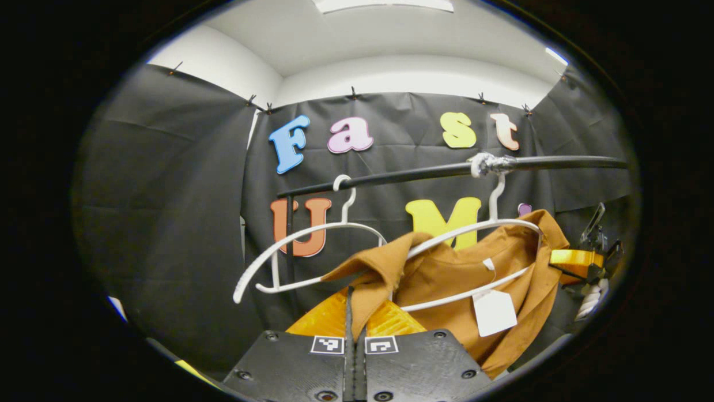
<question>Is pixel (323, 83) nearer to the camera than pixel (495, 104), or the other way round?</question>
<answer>pixel (495, 104)</answer>
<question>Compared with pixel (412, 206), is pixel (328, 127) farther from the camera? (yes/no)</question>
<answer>yes</answer>
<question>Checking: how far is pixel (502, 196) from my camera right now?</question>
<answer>approx. 26.2in</answer>
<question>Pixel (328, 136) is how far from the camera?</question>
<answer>approx. 31.8in</answer>
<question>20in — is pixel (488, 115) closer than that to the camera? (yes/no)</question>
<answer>no</answer>
